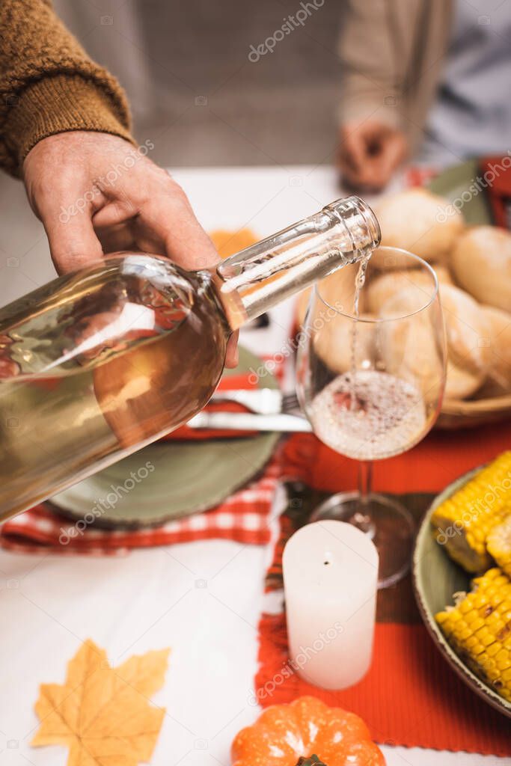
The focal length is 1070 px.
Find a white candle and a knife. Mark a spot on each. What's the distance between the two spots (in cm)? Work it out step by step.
White candle: pixel (330, 603), depth ~ 60.9 cm
Knife: pixel (249, 421), depth ~ 75.4 cm
Difference across the image ~ 10.9 cm
Depth difference = 75.4 - 60.9 = 14.5 cm
Straight-line distance = sqrt(difference across the image**2 + depth difference**2) = sqrt(10.9**2 + 14.5**2) = 18.1 cm
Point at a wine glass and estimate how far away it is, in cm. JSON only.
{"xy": [373, 382], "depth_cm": 67.7}
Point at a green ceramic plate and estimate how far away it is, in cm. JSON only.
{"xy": [172, 476], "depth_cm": 74.0}
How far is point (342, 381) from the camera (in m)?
0.67
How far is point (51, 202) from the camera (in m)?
0.63
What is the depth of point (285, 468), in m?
0.75
